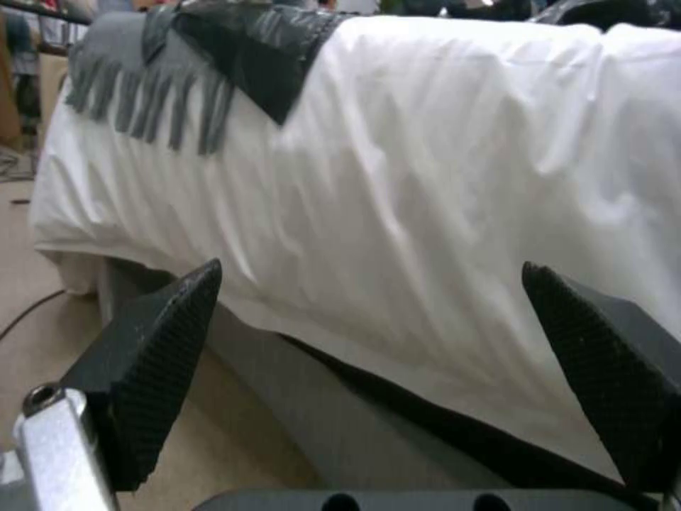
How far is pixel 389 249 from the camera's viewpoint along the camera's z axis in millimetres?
245

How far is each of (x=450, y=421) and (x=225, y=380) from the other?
41.2 centimetres

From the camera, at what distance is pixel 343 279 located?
10.93 inches

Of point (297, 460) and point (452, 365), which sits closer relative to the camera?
point (452, 365)

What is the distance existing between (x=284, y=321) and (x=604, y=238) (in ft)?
0.857

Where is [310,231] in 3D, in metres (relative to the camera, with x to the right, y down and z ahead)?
(-0.026, -0.015, 0.282)

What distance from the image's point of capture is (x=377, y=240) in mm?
249

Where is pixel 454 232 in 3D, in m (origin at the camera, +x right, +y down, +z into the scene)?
(0.070, -0.011, 0.217)

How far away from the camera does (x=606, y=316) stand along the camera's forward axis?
87mm

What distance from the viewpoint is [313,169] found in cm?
26.6

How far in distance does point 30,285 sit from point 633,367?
1219mm

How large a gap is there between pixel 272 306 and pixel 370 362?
0.106 m

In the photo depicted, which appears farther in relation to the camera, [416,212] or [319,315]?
[319,315]

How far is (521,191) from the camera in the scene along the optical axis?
19.3 cm

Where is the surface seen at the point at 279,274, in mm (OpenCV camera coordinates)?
(-57, 13, 315)

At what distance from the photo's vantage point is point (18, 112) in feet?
6.041

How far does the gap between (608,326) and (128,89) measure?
598 millimetres

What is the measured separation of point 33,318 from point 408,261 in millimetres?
967

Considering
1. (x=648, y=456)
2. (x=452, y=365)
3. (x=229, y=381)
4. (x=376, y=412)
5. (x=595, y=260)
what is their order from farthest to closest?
(x=229, y=381)
(x=376, y=412)
(x=452, y=365)
(x=595, y=260)
(x=648, y=456)

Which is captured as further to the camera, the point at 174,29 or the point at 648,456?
the point at 174,29

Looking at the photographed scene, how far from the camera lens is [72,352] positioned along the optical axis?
0.740 m

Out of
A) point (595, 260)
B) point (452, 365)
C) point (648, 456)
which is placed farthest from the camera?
point (452, 365)

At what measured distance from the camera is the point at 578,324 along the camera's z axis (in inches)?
3.75
